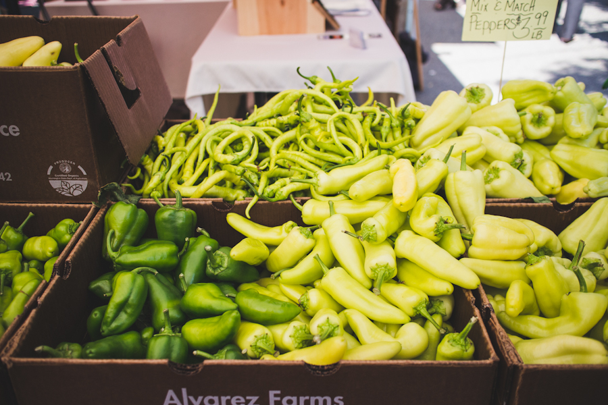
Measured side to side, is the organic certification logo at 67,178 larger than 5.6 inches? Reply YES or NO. NO.
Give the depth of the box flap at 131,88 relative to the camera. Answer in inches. Approx. 30.9 inches.
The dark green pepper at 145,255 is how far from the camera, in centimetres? Approx. 65.2 centimetres.
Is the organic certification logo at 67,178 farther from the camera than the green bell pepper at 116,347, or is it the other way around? The organic certification logo.
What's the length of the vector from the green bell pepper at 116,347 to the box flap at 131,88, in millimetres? Approx. 410 millimetres.
